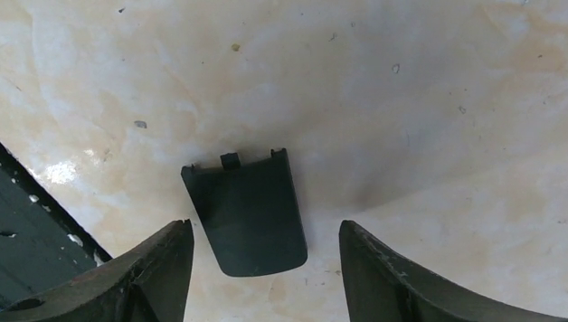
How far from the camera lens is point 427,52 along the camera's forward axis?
122mm

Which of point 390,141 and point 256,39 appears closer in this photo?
point 256,39

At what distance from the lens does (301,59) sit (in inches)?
4.79

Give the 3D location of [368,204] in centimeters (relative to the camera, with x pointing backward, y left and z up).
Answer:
(-15.5, -3.3, -1.7)

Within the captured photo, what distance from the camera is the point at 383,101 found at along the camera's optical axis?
0.428 ft

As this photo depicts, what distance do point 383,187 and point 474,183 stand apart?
3.5 cm

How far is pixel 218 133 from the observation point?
135 mm

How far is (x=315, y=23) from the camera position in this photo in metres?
0.12

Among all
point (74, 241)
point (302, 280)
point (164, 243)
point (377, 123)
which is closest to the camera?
point (164, 243)

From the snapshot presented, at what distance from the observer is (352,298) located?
4.84 inches

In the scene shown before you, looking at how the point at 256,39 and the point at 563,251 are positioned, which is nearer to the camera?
the point at 256,39

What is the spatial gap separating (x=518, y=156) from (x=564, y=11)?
5.1cm

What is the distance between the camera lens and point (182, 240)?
127 millimetres

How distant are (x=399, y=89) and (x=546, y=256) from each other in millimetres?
114

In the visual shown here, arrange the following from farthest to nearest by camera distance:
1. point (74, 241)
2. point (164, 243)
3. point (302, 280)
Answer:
point (302, 280) → point (74, 241) → point (164, 243)

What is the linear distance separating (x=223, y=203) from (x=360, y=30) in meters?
0.08

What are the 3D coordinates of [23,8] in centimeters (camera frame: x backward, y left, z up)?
(-11.0, 7.4, 4.4)

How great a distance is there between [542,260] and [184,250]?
158 mm

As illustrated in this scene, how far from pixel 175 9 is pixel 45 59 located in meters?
0.04

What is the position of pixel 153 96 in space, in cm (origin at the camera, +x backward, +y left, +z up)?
(-12.6, 4.2, 2.1)

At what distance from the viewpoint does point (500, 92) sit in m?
0.13

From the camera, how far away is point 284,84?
12.6 centimetres

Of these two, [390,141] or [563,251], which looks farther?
[563,251]
